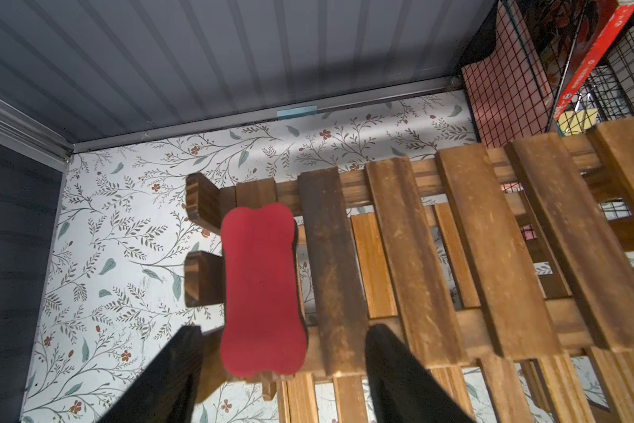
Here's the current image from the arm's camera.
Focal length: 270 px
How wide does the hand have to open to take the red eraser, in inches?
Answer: 1.3 in
